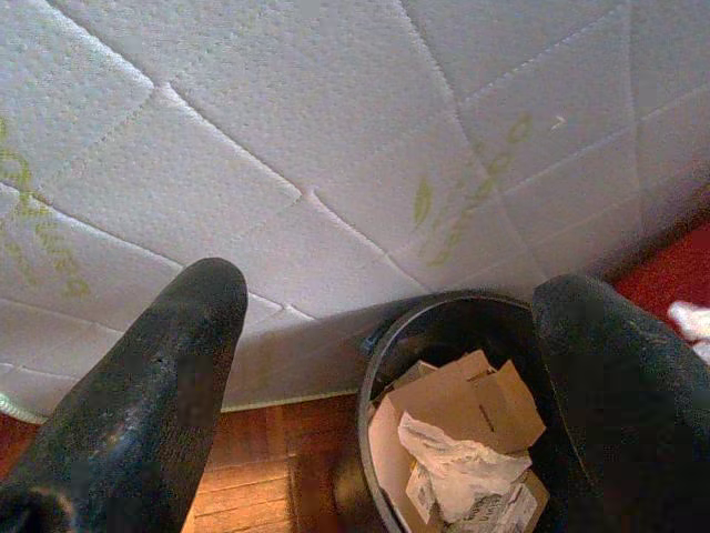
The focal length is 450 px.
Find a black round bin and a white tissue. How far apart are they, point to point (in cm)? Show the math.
Black round bin: pixel (504, 335), depth ≈ 50.3 cm
White tissue: pixel (467, 472), depth ≈ 49.3 cm
Difference across the image ≈ 15.4 cm
Depth difference = 50.3 - 49.3 = 1.0 cm
Distance = √(difference across the image² + depth difference²) = √(15.4² + 1.0²) = 15.4 cm
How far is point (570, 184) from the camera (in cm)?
35.3
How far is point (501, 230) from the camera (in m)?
0.39
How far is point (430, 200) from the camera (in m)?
0.33
